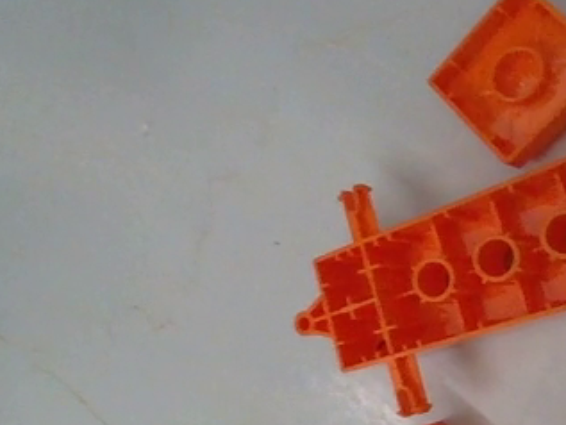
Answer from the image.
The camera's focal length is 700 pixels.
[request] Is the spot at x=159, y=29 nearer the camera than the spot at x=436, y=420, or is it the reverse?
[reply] the spot at x=436, y=420
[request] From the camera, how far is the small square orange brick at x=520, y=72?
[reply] 0.176 meters
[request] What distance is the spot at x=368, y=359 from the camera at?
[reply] 0.176 meters
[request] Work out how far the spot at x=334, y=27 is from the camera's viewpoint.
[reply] 0.220 meters
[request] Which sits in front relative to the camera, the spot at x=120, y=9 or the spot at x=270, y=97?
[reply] the spot at x=270, y=97
